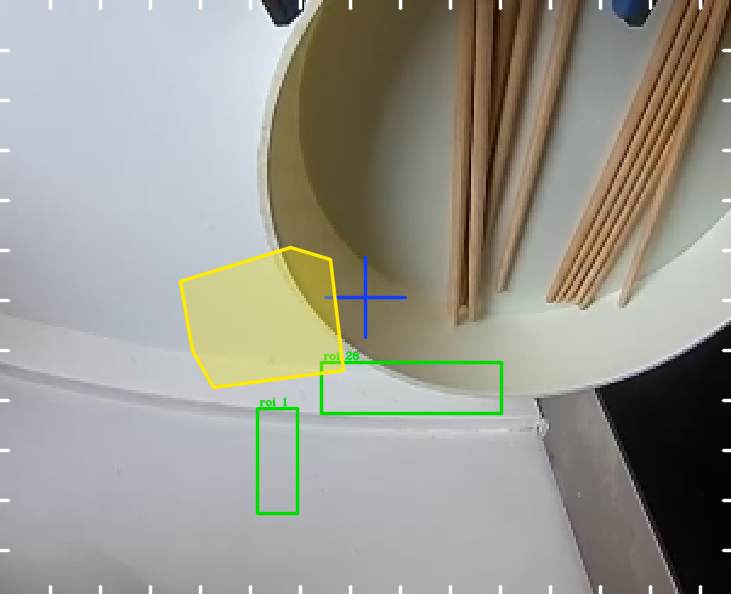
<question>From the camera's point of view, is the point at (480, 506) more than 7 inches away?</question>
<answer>Yes.</answer>
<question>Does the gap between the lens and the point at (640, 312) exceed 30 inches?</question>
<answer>No.</answer>
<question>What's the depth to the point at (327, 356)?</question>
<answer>Approximately 16.3 inches.</answer>
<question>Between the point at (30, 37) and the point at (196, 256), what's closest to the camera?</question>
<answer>The point at (30, 37).</answer>
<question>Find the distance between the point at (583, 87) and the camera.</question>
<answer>Approximately 10.0 inches.</answer>
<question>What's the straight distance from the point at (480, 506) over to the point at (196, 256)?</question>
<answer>Approximately 9.3 inches.</answer>
